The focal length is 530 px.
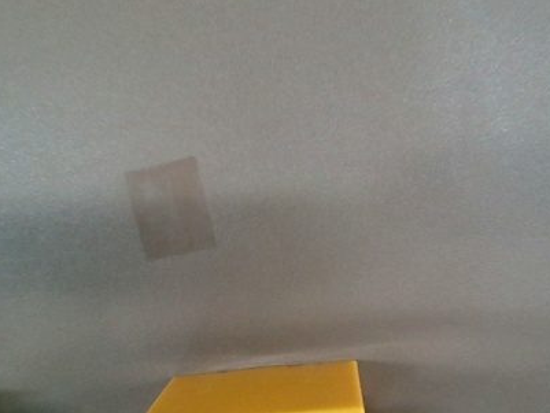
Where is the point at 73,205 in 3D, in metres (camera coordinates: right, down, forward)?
(-0.066, 0.000, 0.177)

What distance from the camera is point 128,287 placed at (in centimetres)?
17.7

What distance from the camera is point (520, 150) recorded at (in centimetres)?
16.5

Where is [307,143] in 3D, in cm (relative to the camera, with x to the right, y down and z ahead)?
(1.1, -2.0, 17.0)

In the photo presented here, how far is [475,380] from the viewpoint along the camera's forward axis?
0.558 feet

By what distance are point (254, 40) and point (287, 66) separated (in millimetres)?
13

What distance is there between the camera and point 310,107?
0.555 feet

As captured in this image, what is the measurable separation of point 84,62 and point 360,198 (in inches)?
3.83

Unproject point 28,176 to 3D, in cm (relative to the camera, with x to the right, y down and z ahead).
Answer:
(-8.0, -1.0, 17.8)

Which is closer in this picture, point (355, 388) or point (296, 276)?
point (355, 388)

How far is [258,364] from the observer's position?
17.6 cm

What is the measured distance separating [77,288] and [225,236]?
0.053m

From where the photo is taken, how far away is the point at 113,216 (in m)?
0.176

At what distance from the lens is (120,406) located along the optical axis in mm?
180

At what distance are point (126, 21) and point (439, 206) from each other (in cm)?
11.4

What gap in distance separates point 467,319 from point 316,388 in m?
0.056

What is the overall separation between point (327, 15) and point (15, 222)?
121 millimetres

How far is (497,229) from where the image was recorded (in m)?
0.167

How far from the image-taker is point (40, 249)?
0.587 feet

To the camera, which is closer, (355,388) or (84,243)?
(355,388)

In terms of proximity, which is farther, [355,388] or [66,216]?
[66,216]
